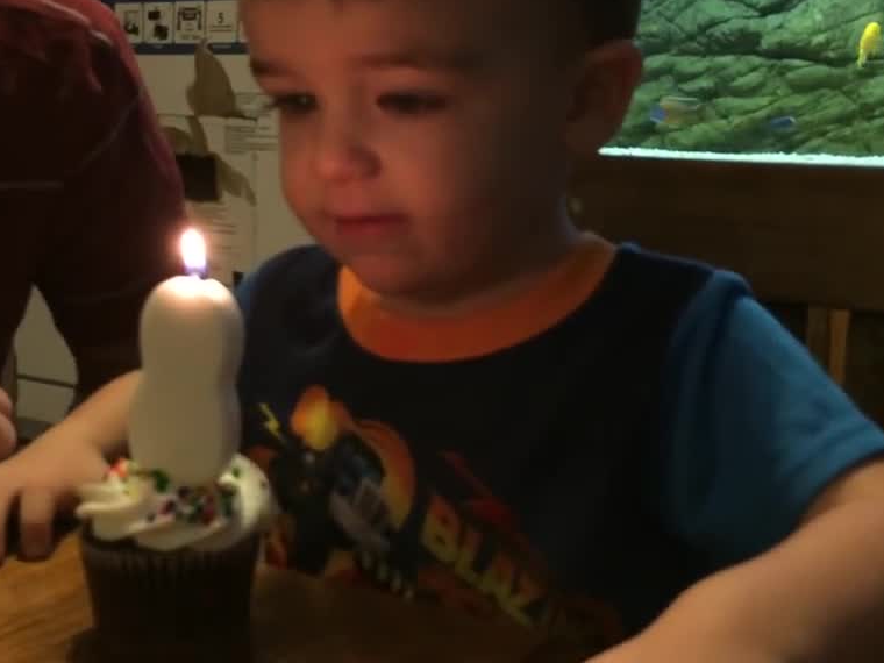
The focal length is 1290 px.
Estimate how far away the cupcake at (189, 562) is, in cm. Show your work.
Edges: (237, 455), (237, 662)
Actual size: about 8.8 cm
Size in the image = 662 - 455 = 207 px
Distance = focal length * actual size / size in the image = 1290 * 8.8 / 207 = 54.8 cm
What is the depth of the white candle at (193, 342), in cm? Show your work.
Edges: (201, 232), (180, 485)
Actual size: about 10.7 cm
Size in the image = sqrt((201 - 180)^2 + (485 - 232)^2) = 254 px
Distance = focal length * actual size / size in the image = 1290 * 10.7 / 254 = 54.3 cm
